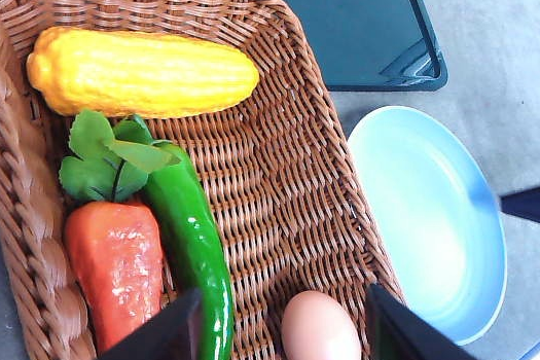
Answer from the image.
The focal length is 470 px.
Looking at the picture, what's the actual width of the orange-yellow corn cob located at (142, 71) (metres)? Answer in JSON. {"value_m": 0.045}
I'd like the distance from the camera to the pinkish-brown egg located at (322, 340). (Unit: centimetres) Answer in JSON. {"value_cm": 26.2}
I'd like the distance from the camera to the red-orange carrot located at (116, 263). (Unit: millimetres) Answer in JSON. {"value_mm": 211}
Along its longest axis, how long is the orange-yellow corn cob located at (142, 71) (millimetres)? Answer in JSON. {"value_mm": 133}
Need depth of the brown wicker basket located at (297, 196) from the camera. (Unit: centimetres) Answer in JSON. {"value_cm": 31.0}
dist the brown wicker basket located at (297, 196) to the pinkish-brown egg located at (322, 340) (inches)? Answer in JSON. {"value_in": 3.7}
